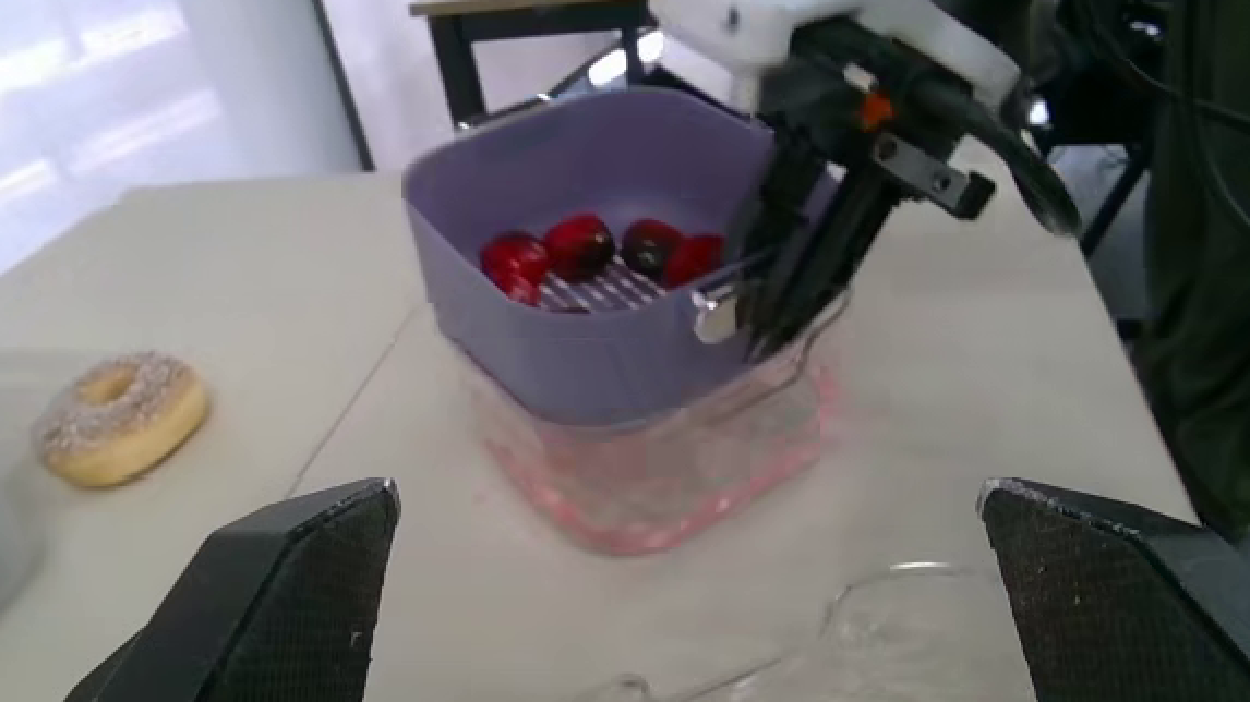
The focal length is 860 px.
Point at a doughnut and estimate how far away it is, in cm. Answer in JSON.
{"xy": [138, 404], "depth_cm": 43.1}
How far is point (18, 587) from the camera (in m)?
0.38
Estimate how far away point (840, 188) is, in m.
0.26
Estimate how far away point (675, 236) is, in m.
0.38
